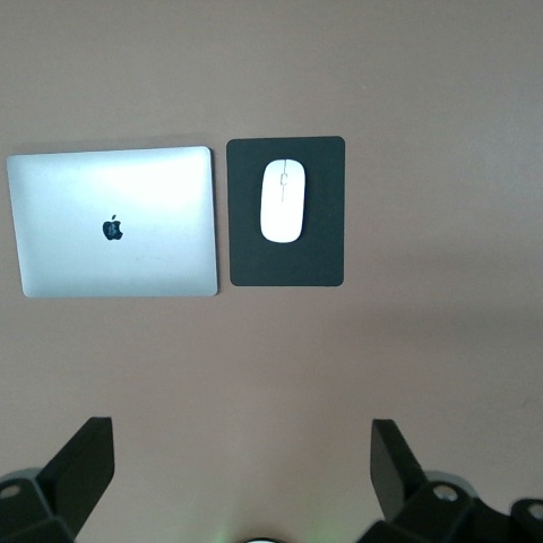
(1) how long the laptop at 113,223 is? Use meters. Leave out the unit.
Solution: 0.301
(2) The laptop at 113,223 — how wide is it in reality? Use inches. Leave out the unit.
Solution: 8.2
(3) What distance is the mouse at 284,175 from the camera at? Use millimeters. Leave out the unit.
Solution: 596
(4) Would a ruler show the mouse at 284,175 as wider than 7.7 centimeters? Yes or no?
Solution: No
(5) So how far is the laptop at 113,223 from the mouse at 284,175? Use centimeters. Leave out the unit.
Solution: 25.6
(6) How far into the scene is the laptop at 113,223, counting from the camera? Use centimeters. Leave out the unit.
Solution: 63.3
